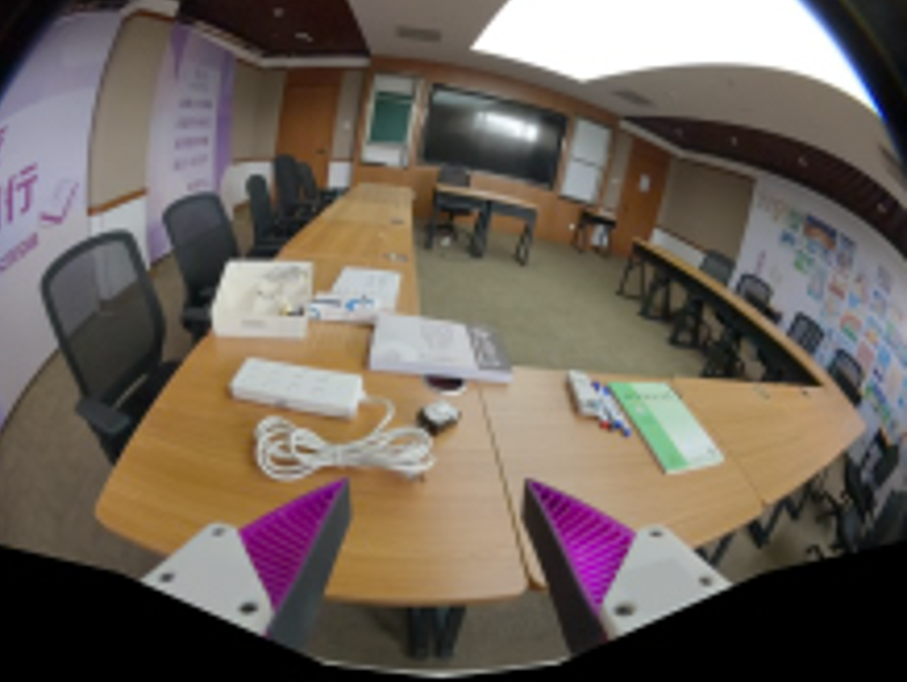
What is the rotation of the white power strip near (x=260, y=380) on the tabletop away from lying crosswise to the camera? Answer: 2 deg
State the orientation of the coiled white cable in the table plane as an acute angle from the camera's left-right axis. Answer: 12 deg
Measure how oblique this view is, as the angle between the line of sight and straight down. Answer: 61 deg
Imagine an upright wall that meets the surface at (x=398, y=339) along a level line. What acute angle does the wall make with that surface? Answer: 89 deg
